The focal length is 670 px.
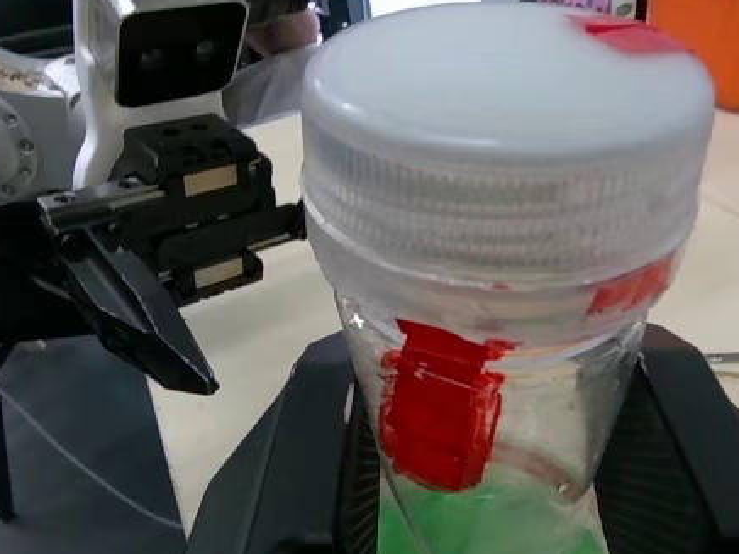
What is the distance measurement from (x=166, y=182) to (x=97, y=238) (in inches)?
1.07

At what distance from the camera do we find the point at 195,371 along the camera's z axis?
15.6 cm

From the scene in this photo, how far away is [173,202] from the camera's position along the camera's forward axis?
0.21 meters

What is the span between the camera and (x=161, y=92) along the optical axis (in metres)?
0.22

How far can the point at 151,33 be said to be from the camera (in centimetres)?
19.9

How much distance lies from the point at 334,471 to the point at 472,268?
0.02 meters

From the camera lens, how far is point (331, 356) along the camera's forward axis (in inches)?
2.98

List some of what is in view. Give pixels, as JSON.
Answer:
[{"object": "cap", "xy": [509, 85]}]

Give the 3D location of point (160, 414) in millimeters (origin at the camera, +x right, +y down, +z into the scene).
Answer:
(-105, 69, 343)

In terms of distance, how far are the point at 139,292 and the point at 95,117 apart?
7.5 cm

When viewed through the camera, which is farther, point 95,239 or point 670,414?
point 95,239

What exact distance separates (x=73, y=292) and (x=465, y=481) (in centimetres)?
15.3

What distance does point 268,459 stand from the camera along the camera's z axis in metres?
0.06

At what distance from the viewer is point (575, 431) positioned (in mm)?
66

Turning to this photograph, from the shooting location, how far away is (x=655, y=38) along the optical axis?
2.58 inches

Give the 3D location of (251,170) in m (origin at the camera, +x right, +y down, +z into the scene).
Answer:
(-0.039, -0.035, 0.225)

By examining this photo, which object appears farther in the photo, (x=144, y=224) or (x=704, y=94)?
(x=144, y=224)

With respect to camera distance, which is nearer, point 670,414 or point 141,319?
point 670,414
